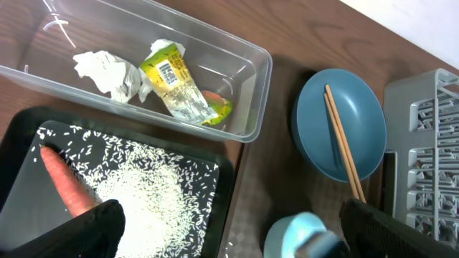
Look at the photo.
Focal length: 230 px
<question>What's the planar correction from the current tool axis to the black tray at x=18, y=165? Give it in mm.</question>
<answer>Left: 259 millimetres, down: 91 millimetres</answer>
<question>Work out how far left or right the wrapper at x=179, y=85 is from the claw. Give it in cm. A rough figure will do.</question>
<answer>Left: 7 centimetres</answer>
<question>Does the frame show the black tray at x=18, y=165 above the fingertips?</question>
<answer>Yes</answer>
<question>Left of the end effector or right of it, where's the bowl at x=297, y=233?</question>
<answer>Right</answer>
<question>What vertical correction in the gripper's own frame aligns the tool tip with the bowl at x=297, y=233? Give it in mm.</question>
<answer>Down: 198 millimetres</answer>
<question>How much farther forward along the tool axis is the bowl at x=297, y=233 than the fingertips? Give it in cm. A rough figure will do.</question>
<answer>15 centimetres</answer>
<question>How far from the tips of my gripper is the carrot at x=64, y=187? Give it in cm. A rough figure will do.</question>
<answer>27 centimetres</answer>
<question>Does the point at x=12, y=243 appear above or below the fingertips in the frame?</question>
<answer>Below</answer>
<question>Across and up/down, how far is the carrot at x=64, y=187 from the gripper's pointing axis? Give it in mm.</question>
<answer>Left: 199 millimetres, down: 113 millimetres</answer>
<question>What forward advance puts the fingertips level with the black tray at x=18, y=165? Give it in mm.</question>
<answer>162 millimetres</answer>
